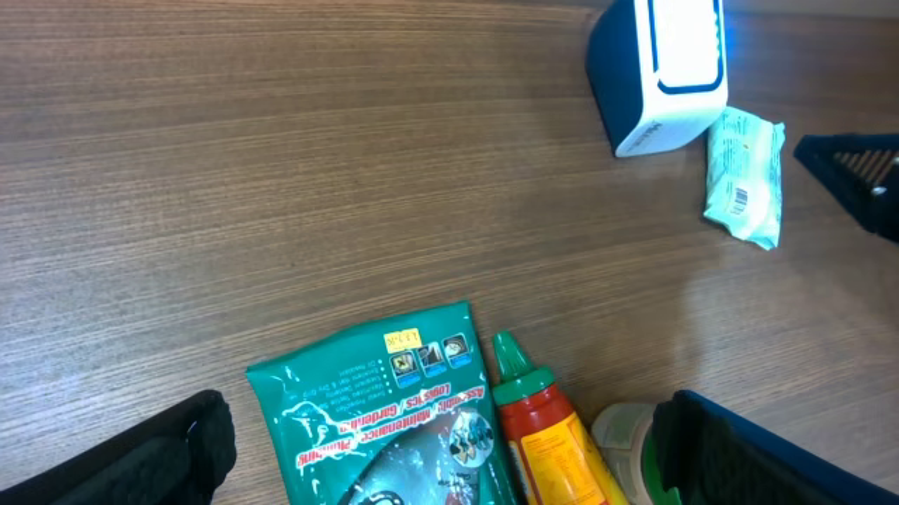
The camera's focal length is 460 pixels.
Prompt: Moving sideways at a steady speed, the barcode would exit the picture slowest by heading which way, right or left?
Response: left

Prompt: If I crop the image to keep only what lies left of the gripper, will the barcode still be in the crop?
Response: no

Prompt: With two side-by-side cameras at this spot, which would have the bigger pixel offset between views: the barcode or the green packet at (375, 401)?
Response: the green packet

